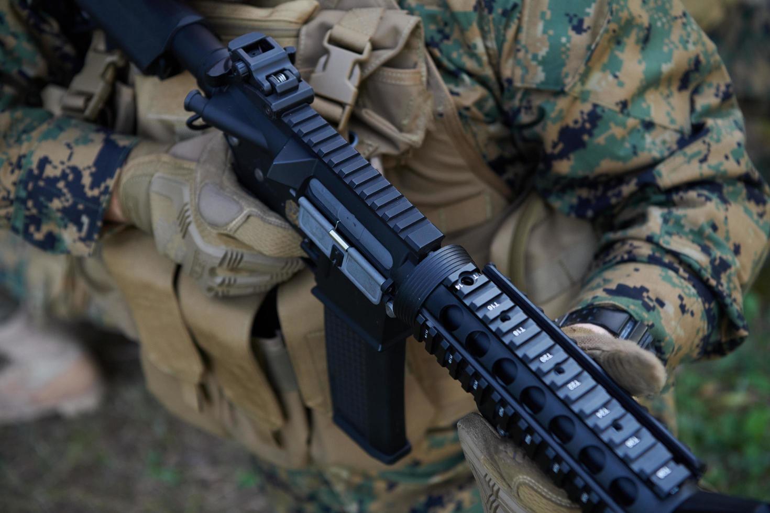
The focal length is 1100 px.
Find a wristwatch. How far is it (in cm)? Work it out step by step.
Pixel: (612, 324)
Endpoints: (568, 314), (651, 335)
Apparent size = √((651 − 568)² + (335 − 314)²) = 86 px
Physical size ≈ 5.9 cm
Depth = focal length × physical size ÷ apparent size = 1100 × 5.9 ÷ 86 = 75.5 cm
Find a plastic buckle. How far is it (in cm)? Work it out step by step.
Pixel: (340, 77)
Endpoints: (331, 31), (337, 129)
Apparent size = √((337 − 331)² + (129 − 31)²) = 98 px
Physical size ≈ 7.1 cm
Depth = focal length × physical size ÷ apparent size = 1100 × 7.1 ÷ 98 = 79.7 cm
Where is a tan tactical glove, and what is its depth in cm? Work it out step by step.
Pixel: (206, 218)
Endpoints: (131, 153), (282, 281)
Apparent size = √((282 − 131)² + (281 − 153)²) = 198 px
Physical size ≈ 15.0 cm
Depth = focal length × physical size ÷ apparent size = 1100 × 15.0 ÷ 198 = 83.3 cm
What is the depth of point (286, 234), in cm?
79.2
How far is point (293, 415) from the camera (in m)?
0.96
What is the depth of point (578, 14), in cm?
79.1
